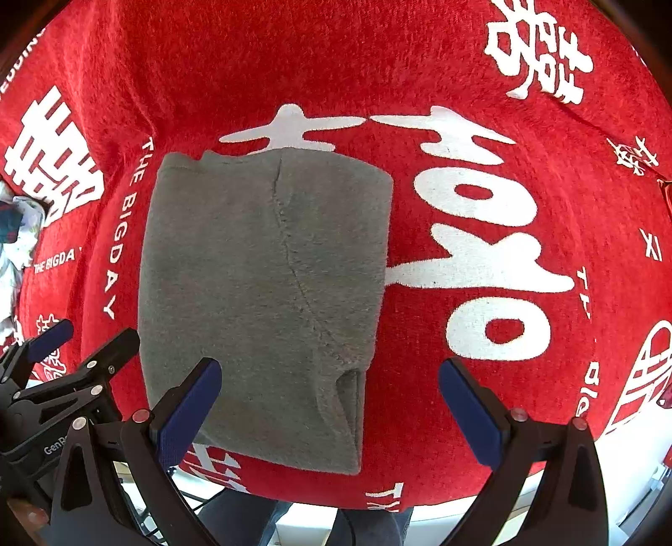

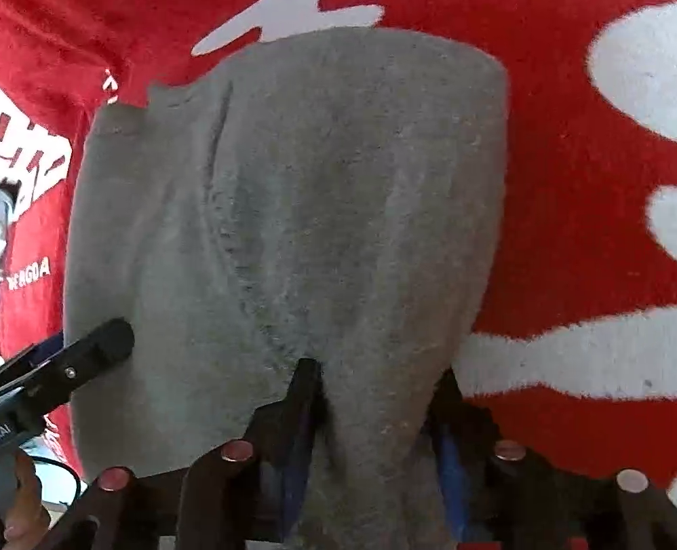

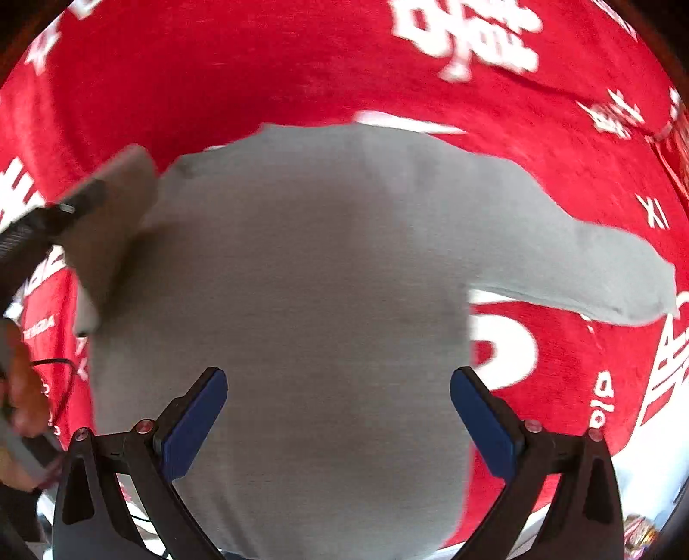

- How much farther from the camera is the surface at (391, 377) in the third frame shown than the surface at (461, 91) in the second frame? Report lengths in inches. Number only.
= 3.0
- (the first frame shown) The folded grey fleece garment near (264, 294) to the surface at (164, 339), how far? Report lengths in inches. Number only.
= 3.9
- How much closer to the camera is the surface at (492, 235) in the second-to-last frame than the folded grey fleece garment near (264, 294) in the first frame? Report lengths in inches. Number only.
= 3.2
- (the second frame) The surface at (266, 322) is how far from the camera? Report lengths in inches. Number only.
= 5.2
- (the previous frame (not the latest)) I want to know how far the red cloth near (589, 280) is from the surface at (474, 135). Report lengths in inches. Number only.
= 2.1
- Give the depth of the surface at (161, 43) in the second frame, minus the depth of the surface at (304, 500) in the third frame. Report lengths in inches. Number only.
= 4.7
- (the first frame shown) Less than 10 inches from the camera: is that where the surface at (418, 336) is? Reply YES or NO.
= YES.
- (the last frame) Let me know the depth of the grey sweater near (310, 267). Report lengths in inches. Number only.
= 7.9
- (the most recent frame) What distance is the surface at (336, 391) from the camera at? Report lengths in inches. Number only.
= 6.9
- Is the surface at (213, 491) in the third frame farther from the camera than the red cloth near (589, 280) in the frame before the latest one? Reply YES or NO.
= YES.
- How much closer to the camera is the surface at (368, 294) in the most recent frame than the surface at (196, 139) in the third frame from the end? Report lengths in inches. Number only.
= 3.8
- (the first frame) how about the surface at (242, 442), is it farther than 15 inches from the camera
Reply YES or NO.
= NO.
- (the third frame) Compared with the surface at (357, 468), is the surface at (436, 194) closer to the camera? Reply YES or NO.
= NO.
